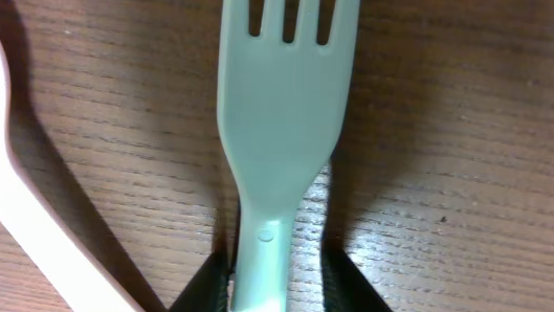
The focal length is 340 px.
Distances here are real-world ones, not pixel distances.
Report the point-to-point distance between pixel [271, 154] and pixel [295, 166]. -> About 0.6 cm.
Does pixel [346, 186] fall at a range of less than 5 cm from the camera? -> No
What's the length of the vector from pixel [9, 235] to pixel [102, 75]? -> Best guess: 6.5 cm.
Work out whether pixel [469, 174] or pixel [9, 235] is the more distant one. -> Pixel [9, 235] is further away.
